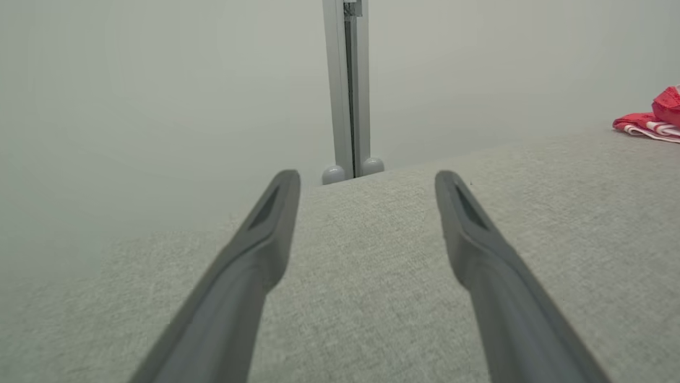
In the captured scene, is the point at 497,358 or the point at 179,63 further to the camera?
the point at 179,63

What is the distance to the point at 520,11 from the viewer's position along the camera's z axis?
1.855 ft

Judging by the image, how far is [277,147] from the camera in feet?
1.817

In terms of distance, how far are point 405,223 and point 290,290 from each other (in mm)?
84

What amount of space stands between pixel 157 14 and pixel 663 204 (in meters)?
0.533

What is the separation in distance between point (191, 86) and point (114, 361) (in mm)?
391

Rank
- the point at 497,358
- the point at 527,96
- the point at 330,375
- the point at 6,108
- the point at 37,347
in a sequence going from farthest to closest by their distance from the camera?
1. the point at 527,96
2. the point at 6,108
3. the point at 37,347
4. the point at 330,375
5. the point at 497,358

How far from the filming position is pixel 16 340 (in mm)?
188

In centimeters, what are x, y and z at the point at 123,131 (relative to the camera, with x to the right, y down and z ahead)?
(-28.1, -7.9, 48.3)

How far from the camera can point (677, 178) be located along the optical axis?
9.04 inches

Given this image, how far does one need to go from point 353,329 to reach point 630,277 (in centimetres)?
13.5

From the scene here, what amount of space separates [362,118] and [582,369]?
545mm

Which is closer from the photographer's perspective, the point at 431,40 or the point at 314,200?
the point at 314,200

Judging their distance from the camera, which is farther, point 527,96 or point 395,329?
point 527,96

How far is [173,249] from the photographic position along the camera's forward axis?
24.6cm

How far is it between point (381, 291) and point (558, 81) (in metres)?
0.699

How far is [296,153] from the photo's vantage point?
0.568 m

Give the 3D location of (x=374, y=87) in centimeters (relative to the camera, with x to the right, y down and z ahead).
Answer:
(5.6, -16.8, 55.8)

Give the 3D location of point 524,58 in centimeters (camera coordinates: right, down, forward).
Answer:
(34.6, -25.0, 61.3)

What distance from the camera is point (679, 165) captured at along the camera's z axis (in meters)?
0.247

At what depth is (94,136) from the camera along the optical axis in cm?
47.6

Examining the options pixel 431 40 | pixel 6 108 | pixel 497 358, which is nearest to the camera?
pixel 497 358

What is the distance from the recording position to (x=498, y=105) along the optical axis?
0.647 m
